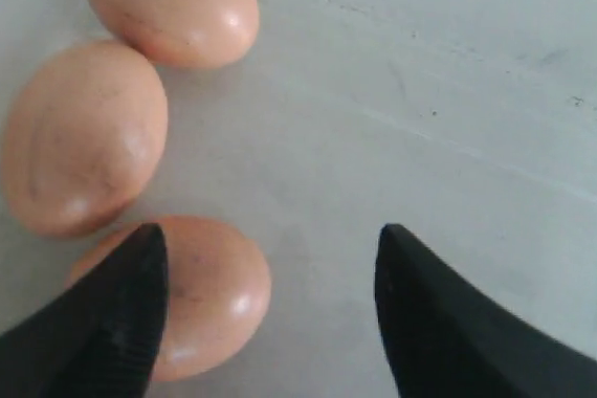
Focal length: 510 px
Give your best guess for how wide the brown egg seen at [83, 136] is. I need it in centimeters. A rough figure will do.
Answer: 4 cm.
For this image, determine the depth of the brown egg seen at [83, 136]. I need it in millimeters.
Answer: 130 mm.
